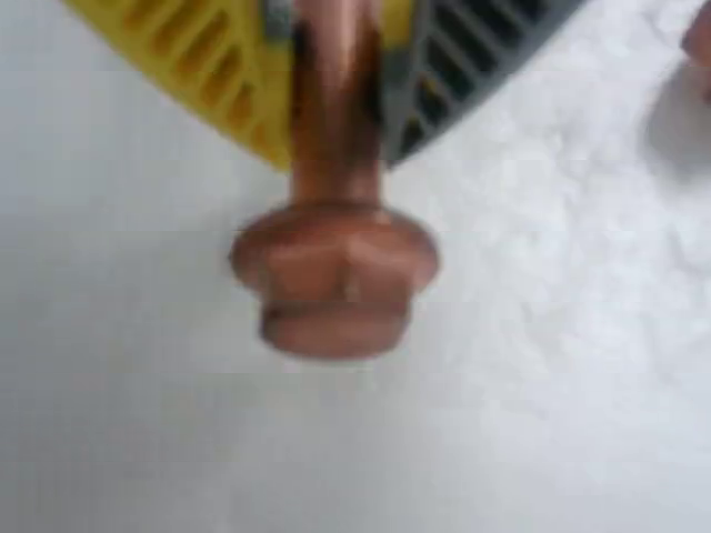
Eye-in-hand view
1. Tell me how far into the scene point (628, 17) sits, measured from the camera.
0.152 metres.
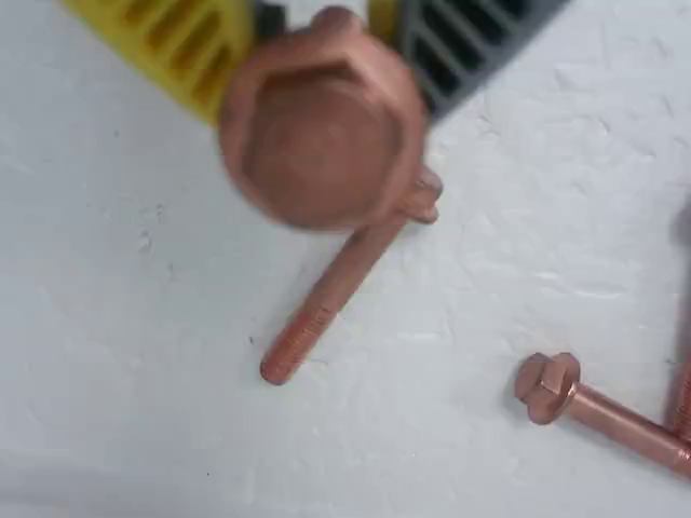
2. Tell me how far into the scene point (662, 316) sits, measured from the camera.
0.168 metres.
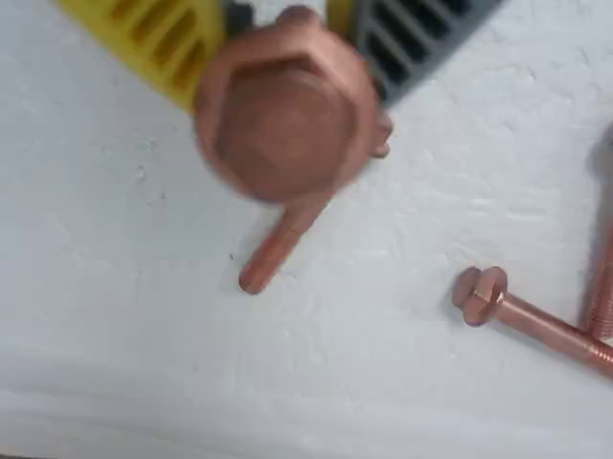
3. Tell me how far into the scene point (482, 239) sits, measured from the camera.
0.180 metres.
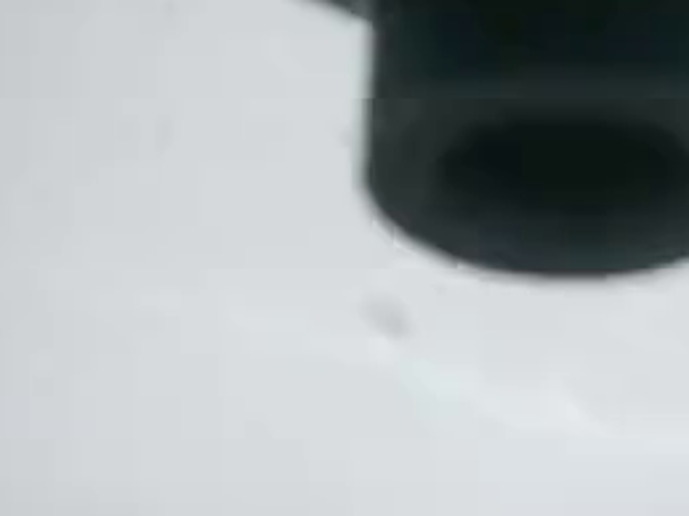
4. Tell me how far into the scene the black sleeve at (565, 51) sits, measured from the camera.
0.069 metres.
